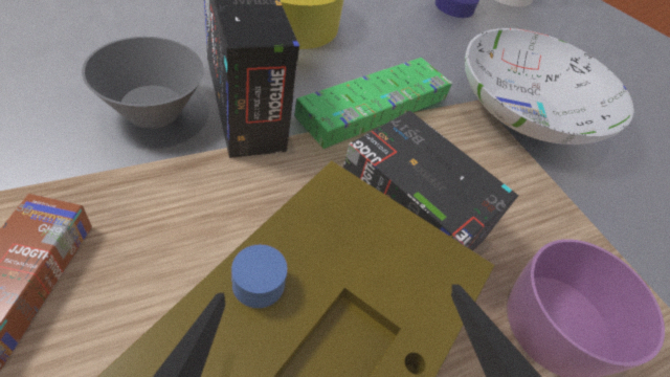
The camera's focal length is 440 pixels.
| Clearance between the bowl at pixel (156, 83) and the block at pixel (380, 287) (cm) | 13 |
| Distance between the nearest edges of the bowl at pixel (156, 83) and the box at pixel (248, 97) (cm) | 1 |
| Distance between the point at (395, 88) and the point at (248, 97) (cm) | 15 |
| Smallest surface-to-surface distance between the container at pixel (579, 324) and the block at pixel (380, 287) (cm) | 4 |
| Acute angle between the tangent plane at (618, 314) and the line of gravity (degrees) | 9 |
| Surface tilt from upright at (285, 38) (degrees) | 90 |
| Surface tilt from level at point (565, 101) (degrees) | 30 |
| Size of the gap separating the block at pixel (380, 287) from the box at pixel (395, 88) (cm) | 8 |
